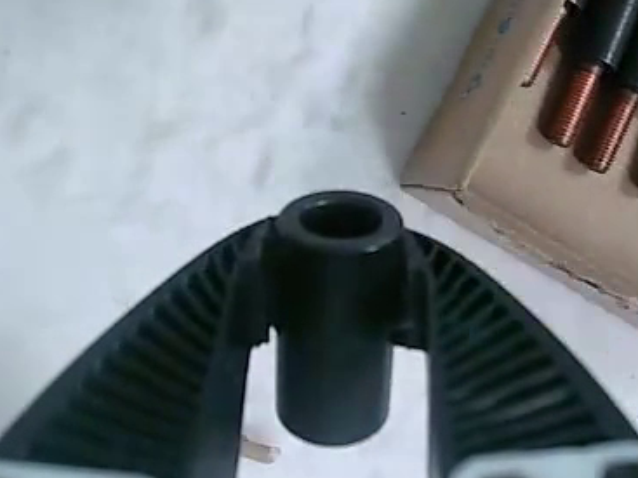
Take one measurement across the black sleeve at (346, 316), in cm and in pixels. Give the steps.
Real span ~ 4.2 cm
Edge pixels: (336, 192), (358, 441)
Span in the image = sqrt((358 - 336)**2 + (441 - 192)**2) = 250 px
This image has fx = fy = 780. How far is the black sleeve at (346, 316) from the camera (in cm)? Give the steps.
Depth = focal length * real span / span in the image = 780 * 4.2 / 250 = 13.1 cm
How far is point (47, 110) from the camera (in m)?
0.242
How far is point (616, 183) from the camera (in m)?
0.290
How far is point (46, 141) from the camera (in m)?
0.241
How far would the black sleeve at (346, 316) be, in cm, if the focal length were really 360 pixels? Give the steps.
Depth = focal length * real span / span in the image = 360 * 4.2 / 250 = 6.0 cm
